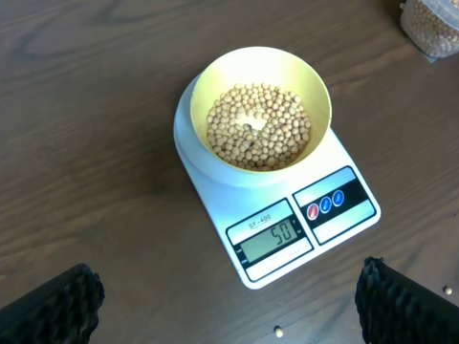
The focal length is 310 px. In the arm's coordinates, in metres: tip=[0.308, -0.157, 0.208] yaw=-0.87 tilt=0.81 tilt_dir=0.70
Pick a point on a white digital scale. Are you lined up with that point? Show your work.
White digital scale: at (283, 219)
Where the gripper would land if it went straight down: (227, 285)
Offset right in the picture ≈ 0.052 m
Offset up in the picture ≈ 0.060 m
Picture right, in the arm's axes = (cos(yaw), sin(yaw)) = (cos(-0.87), sin(-0.87)) = (0.645, -0.764)
Picture up, in the arm's axes = (-sin(yaw), cos(yaw)) = (0.764, 0.645)
Move = offset right × picture right + offset up × picture up = 0.052 × (0.645, -0.764) + 0.060 × (0.764, 0.645) = (0.079, -0.001) m
Target = tip + move = (0.308, -0.157) + (0.079, -0.001) = (0.387, -0.158) m
Distance to move = √(0.079² + (-0.001)²) = 0.079 m
Lined up (within 0.02 m)? 0.079 ≥ 0.02, so no
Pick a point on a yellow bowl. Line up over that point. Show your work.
Yellow bowl: at (251, 65)
Where the gripper would land if it went straight down: (227, 285)
Offset right in the picture ≈ 0.021 m
Offset up in the picture ≈ 0.196 m
Picture right, in the arm's axes = (cos(yaw), sin(yaw)) = (cos(-0.87), sin(-0.87)) = (0.645, -0.764)
Picture up, in the arm's axes = (-sin(yaw), cos(yaw)) = (0.764, 0.645)
Move = offset right × picture right + offset up × picture up = 0.021 × (0.645, -0.764) + 0.196 × (0.764, 0.645) = (0.163, 0.110) m
Target = tip + move = (0.308, -0.157) + (0.163, 0.110) = (0.471, -0.047) m
Distance to move = √(0.163² + 0.110²) = 0.197 m
Lined up before the move (within 0.02 m)? 0.197 ≥ 0.02, so no
